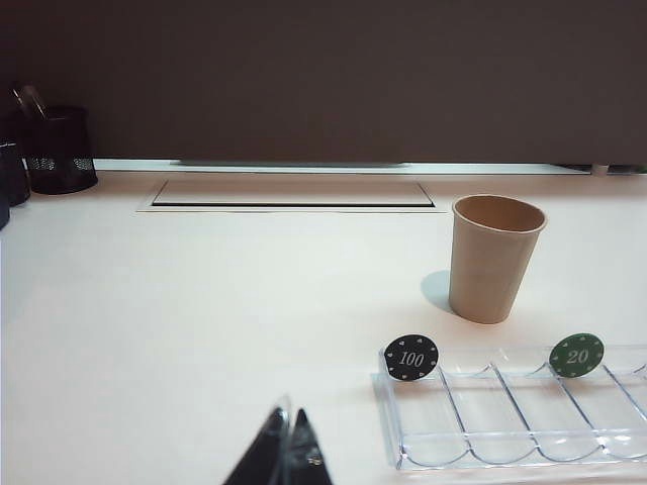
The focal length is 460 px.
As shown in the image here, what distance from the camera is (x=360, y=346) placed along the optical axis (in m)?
0.36

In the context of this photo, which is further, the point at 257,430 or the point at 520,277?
the point at 520,277

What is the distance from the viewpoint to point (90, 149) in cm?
63.7

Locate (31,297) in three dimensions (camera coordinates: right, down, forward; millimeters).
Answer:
(-261, 47, 400)

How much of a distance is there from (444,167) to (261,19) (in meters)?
0.36

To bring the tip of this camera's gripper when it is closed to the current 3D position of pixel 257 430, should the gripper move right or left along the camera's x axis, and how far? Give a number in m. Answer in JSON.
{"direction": "left", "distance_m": 0.037}

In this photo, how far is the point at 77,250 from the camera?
1.566ft

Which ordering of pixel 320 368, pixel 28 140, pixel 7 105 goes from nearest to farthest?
1. pixel 320 368
2. pixel 28 140
3. pixel 7 105

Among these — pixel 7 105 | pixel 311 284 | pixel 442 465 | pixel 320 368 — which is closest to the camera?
pixel 442 465

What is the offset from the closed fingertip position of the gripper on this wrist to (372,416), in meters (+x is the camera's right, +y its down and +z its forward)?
(0.035, 0.074, 0.203)

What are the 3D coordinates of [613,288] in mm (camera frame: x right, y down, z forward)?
(274, 44, 450)

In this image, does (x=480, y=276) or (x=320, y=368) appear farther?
(x=480, y=276)

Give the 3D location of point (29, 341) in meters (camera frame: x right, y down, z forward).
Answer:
(-0.230, 0.074, 0.350)

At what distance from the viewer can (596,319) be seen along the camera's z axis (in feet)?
1.32

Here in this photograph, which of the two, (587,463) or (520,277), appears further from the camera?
(520,277)

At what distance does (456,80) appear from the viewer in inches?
25.97

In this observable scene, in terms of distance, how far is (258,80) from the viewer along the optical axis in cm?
63.5

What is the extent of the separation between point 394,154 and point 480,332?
1.283ft

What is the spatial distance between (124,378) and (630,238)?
0.56 metres

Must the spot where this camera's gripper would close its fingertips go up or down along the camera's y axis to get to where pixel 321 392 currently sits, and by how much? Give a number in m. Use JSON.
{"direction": "down", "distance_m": 0.064}

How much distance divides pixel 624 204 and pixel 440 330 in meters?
0.44

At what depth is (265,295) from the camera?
16.45 inches

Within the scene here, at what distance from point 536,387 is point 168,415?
0.25 meters

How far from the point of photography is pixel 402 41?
0.63m

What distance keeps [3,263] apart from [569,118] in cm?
75.9

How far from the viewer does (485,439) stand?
0.29 metres

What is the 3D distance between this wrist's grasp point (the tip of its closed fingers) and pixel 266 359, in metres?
0.26
